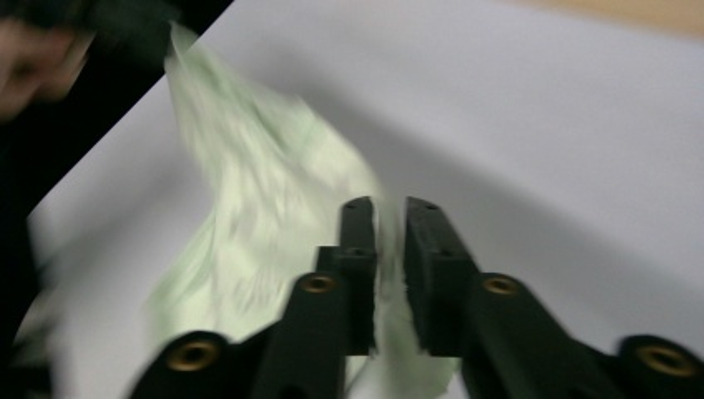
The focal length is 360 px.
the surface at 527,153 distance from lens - 22 cm
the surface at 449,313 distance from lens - 8 cm
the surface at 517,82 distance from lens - 25 cm
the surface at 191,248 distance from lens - 32 cm
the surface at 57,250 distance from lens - 43 cm
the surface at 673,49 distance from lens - 21 cm
